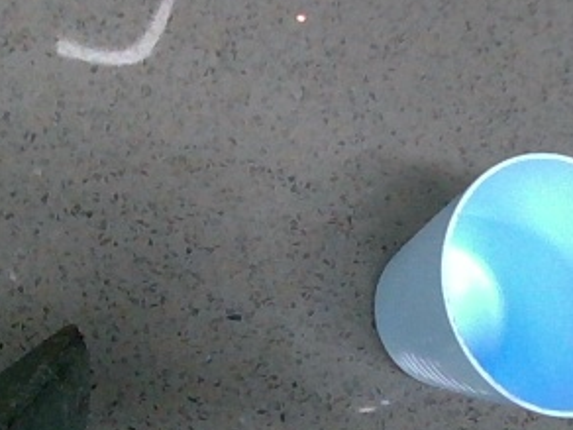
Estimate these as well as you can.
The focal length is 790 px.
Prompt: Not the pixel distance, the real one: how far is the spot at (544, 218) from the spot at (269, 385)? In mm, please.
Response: 112

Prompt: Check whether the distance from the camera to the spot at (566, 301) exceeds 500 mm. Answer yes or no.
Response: No

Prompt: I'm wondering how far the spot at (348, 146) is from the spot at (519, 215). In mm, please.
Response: 74

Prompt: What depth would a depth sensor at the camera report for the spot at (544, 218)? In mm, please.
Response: 263

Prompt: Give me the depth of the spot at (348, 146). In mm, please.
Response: 306

